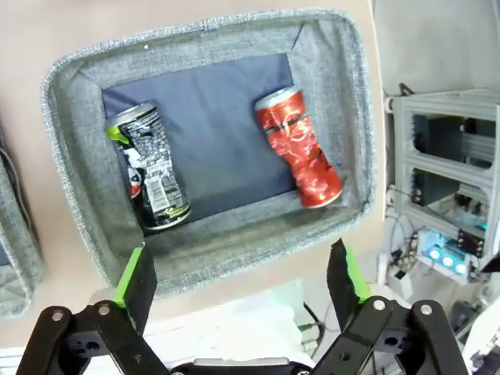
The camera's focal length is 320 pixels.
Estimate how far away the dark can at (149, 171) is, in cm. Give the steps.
Real span ~ 11.4 cm
Edges: (128, 108), (169, 228)
Span in pixels = sqrt((169 - 128)**2 + (228 - 108)**2) = 127 px
Distance from the camera = focal length * real span / span in pixels = 320 * 11.4 / 127 = 28.7 cm
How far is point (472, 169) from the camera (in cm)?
100.6
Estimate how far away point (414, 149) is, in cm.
135.9
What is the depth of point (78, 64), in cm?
23.4
